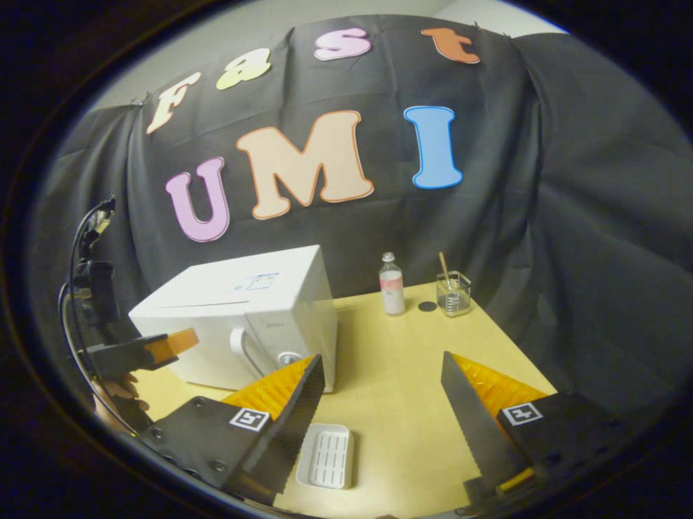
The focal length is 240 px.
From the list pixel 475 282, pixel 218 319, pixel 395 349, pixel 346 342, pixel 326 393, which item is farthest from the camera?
pixel 475 282

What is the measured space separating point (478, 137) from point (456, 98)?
16.4cm

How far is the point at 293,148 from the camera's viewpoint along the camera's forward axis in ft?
1.893

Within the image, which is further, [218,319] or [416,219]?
[416,219]

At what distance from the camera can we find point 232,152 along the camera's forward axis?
58.4 cm

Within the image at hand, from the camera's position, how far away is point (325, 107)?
0.528 meters

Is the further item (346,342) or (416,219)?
(416,219)

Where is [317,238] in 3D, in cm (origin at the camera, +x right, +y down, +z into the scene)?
(-8.8, -6.9, 68.7)

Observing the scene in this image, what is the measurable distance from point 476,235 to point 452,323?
34.7 centimetres

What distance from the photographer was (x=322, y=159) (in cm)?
59.0

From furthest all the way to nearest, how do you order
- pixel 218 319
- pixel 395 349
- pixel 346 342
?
pixel 346 342 > pixel 395 349 > pixel 218 319

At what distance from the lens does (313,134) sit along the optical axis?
0.560 metres

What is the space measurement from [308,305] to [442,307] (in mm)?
384

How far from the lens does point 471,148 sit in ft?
1.808

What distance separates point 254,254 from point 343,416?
0.587 metres

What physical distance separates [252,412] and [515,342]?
43.26 inches

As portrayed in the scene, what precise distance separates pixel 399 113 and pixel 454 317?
664mm

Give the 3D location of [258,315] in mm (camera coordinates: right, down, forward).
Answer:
(-124, 86, 301)

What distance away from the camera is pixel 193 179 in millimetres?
620

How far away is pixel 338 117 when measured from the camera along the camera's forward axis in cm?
53.8

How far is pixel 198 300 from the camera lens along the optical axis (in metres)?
0.347

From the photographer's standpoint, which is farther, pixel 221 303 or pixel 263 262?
pixel 263 262

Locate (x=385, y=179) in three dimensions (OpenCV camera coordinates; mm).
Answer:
(105, -258, 613)
